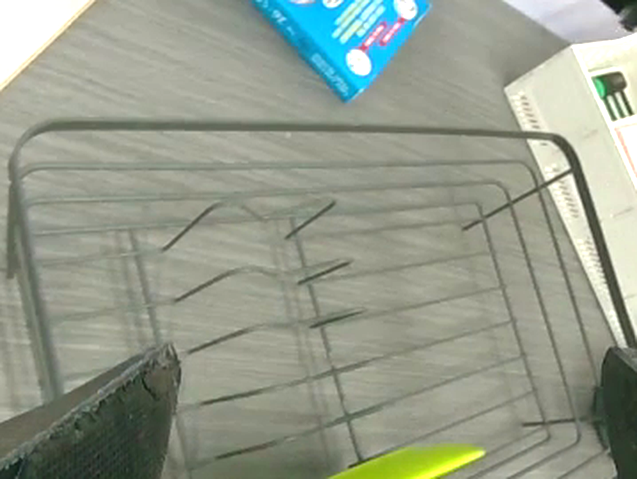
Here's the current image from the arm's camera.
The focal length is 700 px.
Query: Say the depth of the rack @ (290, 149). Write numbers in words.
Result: Fifty-two centimetres
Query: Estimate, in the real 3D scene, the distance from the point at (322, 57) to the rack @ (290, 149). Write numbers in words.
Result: Eight centimetres
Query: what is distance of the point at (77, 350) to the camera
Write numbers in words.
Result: Thirty-nine centimetres
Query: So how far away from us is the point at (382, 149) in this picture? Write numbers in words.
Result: Fifty-seven centimetres
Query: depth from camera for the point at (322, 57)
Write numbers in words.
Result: Fifty-four centimetres
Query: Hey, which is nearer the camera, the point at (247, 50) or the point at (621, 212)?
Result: The point at (247, 50)
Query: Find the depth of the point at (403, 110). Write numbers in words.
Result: Sixty centimetres
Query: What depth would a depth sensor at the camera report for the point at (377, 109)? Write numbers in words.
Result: Fifty-eight centimetres
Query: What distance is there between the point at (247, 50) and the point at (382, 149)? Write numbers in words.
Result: Thirteen centimetres
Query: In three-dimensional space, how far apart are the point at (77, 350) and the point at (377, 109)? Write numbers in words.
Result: Thirty-one centimetres
